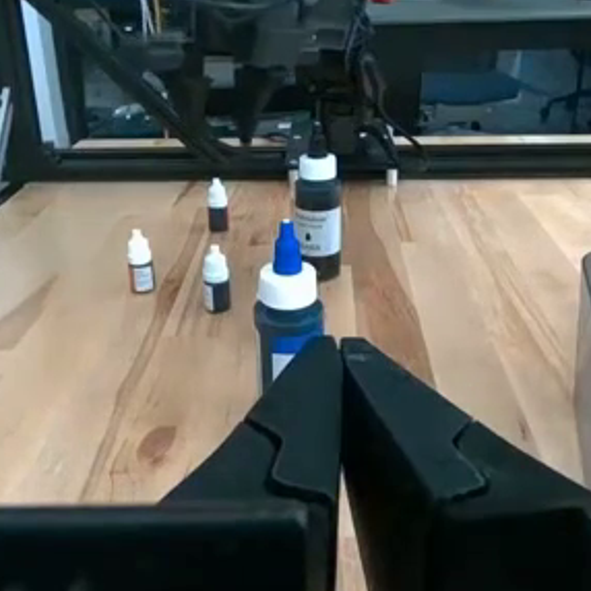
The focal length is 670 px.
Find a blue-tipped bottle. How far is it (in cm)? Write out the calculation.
Position in the image: (290, 308)
Edges: (255, 306), (319, 300)
Apparent span = √((319 − 255)² + (306 − 300)²) = 64 px
Real span ≈ 3.0 cm
Depth = focal length × real span / apparent span = 670 × 3.0 / 64 = 31.4 cm
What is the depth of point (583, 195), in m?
0.689
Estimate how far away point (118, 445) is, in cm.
35.5
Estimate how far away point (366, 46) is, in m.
0.700
